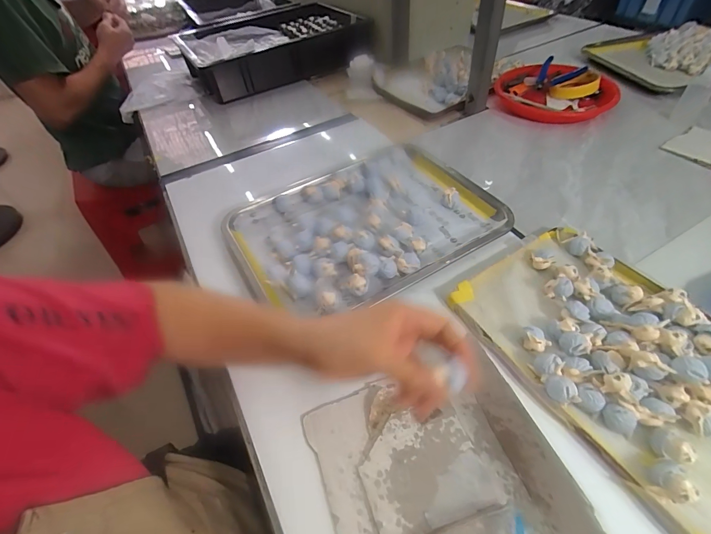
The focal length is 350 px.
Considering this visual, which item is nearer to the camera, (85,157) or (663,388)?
(663,388)

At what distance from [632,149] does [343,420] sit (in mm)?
650

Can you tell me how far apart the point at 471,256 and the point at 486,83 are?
0.424 meters

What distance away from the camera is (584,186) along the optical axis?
0.535m

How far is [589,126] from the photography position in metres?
0.653

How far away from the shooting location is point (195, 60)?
850mm

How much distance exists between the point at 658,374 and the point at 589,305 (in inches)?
3.37

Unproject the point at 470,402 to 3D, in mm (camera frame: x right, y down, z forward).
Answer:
(109, 128, 330)

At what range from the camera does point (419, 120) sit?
75.5cm

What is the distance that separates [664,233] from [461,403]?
38.5cm

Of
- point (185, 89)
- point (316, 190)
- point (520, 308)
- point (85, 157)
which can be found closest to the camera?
point (520, 308)

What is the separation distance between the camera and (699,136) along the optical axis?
0.592m

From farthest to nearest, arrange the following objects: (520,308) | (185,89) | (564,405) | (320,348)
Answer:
(185,89) → (520,308) → (564,405) → (320,348)

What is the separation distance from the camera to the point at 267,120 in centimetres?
89.6

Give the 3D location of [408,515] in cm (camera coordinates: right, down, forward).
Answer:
(4.2, 19.6, 27.5)

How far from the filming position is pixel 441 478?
291 mm

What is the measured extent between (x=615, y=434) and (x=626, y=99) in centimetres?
69.3

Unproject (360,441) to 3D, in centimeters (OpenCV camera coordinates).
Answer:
(0.5, 15.8, 31.4)

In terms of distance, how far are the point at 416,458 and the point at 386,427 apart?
0.036 meters

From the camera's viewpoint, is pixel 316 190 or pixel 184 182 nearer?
pixel 316 190

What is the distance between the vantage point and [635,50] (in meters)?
0.831

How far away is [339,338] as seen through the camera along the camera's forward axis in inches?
10.01
